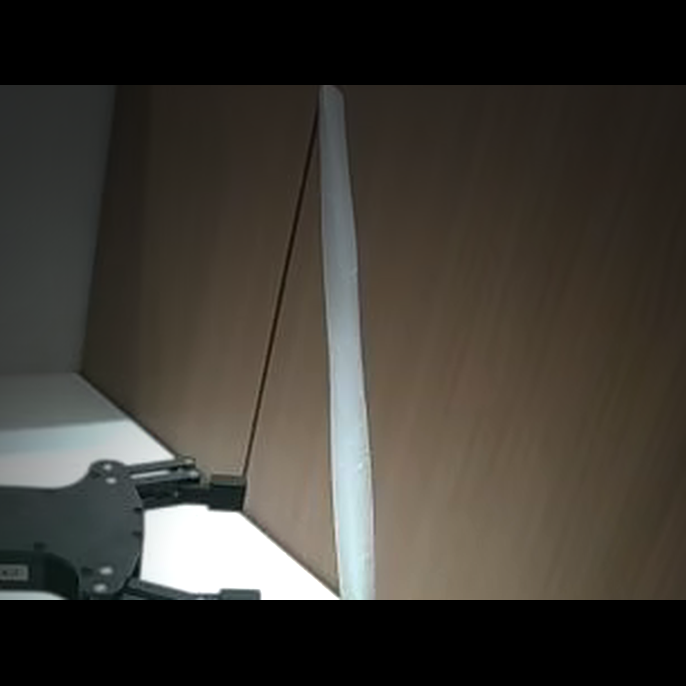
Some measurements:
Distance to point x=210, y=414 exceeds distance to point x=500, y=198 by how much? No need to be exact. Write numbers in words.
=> Two hundred sixty-nine millimetres
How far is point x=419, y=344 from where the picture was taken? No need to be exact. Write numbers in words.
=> Six hundred forty-one millimetres
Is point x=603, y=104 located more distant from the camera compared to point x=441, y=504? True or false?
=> False
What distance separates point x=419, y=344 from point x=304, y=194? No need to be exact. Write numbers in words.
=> One hundred seventy-seven millimetres
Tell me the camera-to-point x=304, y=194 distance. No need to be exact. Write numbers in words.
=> Seven hundred thirty-seven millimetres
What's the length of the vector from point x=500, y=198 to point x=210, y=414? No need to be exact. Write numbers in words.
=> Three hundred eighty-nine millimetres
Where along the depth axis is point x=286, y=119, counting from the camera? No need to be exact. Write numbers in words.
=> Seven hundred fifty-five millimetres
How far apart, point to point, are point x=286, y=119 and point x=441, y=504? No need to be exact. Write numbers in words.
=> Three hundred forty-six millimetres
